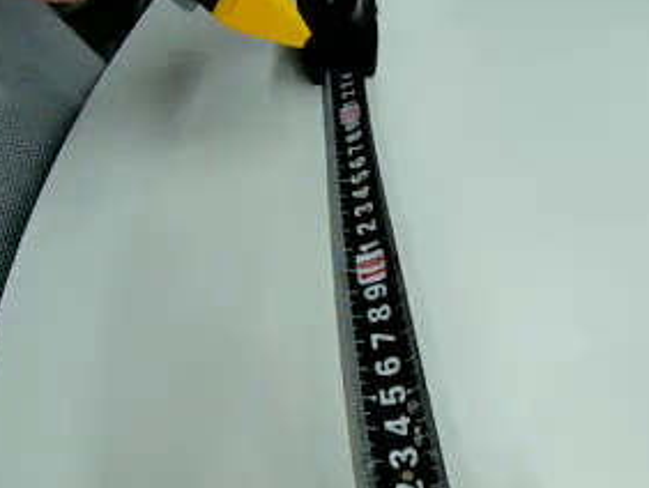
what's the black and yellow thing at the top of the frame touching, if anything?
the black numbered tape
What's the range from the camera to the spot at pixel (67, 486)? Answer in a sentence.
From where the picture was taken, the spot at pixel (67, 486) is about 151 millimetres away.
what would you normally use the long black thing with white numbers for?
It's used for measuring lengths.
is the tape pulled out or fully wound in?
pulled out
What is the distance between the camera and the spot at pixel (268, 360)? Answer in a sentence.
The depth of the spot at pixel (268, 360) is 168 millimetres.
Range to the blade at (378, 318)? Answer in a sentence.
The camera sees the blade at (378, 318) at a depth of 161 millimetres.
What's the 3D distance the spot at pixel (228, 390) to the spot at pixel (67, 486)? Answer in a sentence.
The distance of the spot at pixel (228, 390) from the spot at pixel (67, 486) is about 78 millimetres.
